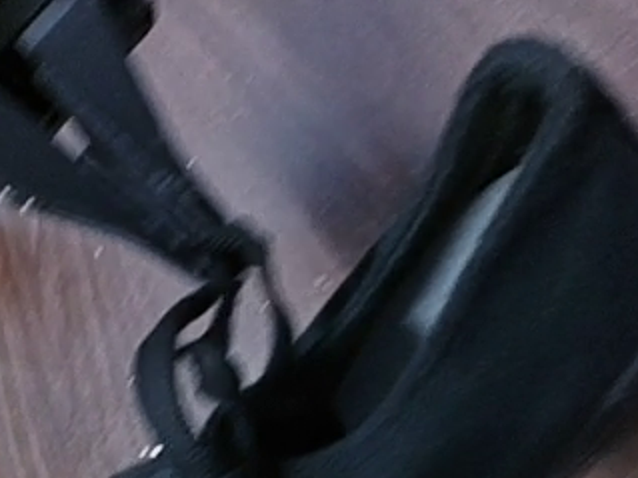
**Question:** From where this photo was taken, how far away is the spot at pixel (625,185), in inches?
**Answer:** Looks like 4.0 in.

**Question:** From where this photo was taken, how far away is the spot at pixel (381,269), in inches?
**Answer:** Looks like 4.8 in.

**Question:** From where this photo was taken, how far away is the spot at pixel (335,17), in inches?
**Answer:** Looks like 9.5 in.

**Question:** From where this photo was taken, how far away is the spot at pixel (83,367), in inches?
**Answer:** Looks like 10.9 in.

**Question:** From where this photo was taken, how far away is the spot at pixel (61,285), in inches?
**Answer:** Looks like 12.3 in.

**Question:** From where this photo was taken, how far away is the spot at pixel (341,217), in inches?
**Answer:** Looks like 8.1 in.

